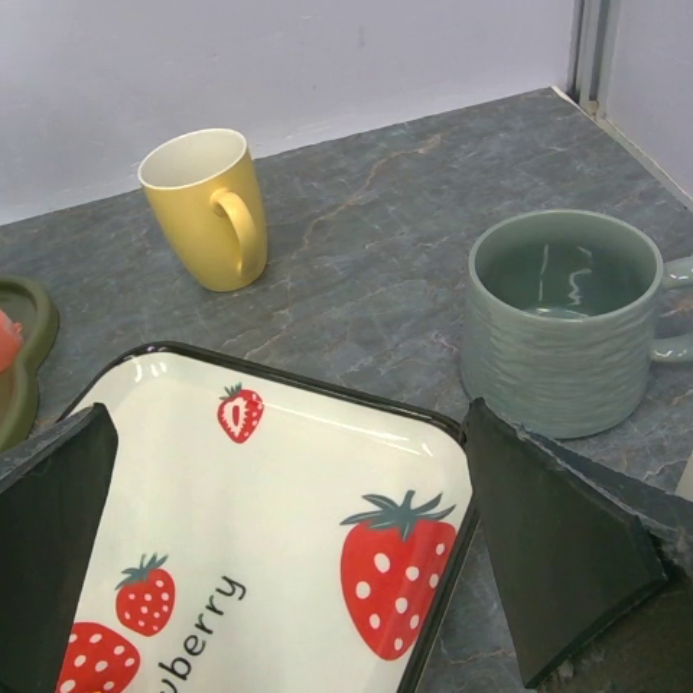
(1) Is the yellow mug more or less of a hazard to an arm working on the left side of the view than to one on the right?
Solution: More.
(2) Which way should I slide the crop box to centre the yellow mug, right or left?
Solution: Left.
